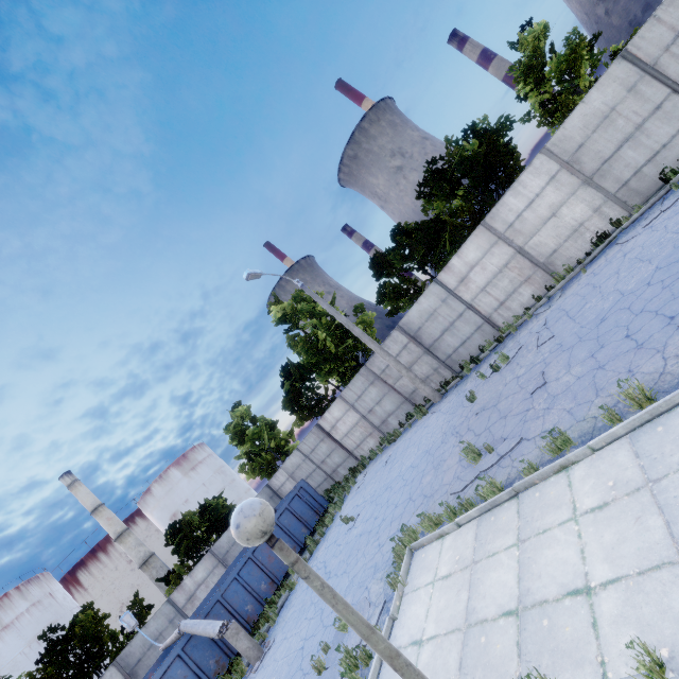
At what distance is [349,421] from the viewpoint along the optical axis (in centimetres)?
2011

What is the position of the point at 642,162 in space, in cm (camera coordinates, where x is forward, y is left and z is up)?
(1080, -964, 562)

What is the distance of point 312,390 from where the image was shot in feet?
85.3

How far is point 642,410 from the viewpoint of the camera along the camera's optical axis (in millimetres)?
4836

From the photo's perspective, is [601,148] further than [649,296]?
Yes

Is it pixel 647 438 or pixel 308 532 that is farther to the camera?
pixel 308 532

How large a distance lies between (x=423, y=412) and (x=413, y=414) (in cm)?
202

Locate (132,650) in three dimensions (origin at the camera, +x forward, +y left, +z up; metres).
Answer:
(16.66, 10.18, -15.28)

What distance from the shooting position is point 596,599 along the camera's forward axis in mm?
3602

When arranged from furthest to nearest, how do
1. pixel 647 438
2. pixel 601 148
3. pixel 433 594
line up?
pixel 601 148 > pixel 433 594 > pixel 647 438

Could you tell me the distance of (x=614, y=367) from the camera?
622 centimetres

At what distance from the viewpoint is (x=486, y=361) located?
13.8 meters

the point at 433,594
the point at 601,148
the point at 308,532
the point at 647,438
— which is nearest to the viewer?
the point at 647,438

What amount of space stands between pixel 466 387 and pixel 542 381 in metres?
5.39

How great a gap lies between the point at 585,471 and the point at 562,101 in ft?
57.6

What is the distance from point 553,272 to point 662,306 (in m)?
7.18

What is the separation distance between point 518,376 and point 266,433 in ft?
73.5

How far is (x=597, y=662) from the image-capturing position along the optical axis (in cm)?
320

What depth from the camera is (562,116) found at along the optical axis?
14.7 meters

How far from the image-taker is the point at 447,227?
714 inches

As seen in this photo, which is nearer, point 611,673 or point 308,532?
point 611,673

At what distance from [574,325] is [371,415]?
1206 cm

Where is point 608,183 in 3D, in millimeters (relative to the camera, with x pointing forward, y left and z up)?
(11320, -8968, 5218)
